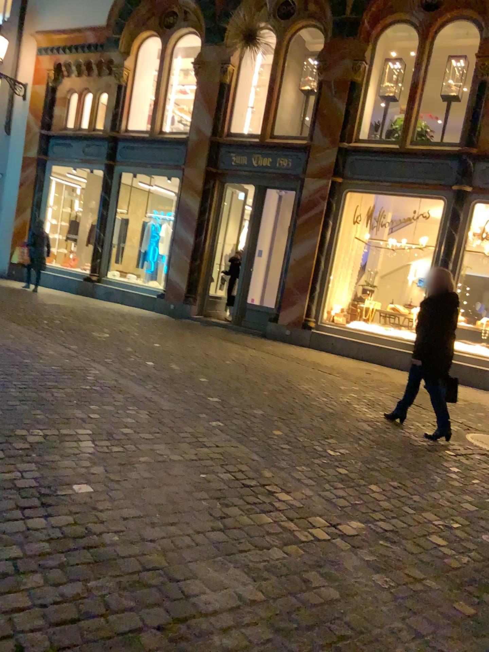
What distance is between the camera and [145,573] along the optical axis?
2.16m

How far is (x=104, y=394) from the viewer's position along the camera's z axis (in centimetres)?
454

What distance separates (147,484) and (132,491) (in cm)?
15

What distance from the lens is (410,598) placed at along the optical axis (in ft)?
7.75

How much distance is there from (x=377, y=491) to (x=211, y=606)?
181 centimetres

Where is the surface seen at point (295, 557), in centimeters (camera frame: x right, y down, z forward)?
(24, 111, 251)

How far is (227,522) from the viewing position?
273 centimetres

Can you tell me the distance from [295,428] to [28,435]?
2.21m

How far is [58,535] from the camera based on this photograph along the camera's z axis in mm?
2307

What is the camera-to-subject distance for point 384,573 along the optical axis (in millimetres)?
2537

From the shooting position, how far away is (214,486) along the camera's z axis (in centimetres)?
316

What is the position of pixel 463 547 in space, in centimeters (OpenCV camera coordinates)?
(120, 125, 296)

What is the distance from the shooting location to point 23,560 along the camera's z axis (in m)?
2.08

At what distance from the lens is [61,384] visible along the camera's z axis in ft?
14.8

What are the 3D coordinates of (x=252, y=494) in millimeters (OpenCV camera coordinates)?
(50, 1020, 3150)
